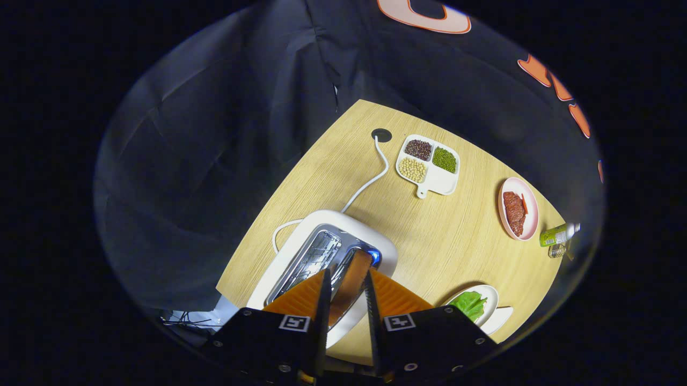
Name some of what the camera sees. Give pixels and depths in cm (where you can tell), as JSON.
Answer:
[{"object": "blue light", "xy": [375, 257], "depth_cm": 17.5}, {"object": "divided white dish", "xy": [443, 185], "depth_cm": 36.4}, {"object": "white toaster", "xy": [300, 241], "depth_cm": 18.8}, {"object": "pink plate", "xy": [531, 206]}, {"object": "small white plate", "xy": [491, 295]}, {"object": "leafy greens", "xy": [470, 304], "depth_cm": 25.1}]

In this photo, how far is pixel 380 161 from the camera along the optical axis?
1.359ft

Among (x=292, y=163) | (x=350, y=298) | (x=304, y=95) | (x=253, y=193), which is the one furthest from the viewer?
(x=292, y=163)

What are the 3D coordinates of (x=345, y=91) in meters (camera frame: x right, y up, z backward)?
(-0.012, 0.584, -0.680)

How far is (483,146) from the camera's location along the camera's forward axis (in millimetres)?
481

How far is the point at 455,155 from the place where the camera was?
0.396 metres

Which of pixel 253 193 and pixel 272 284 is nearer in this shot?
pixel 272 284

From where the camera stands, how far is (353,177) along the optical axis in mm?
400

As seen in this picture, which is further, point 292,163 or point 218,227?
point 292,163

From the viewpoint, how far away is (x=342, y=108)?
0.767 meters

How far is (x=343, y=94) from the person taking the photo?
0.692 meters

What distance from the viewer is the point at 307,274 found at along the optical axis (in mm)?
176

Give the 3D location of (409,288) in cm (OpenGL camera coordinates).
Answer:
(12.4, -20.4, -29.9)

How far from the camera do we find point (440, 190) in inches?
14.20

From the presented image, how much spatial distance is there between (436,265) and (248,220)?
2.889 feet

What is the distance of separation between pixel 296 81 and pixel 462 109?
646 millimetres

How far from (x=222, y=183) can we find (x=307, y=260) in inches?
25.19

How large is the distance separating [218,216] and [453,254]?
876mm
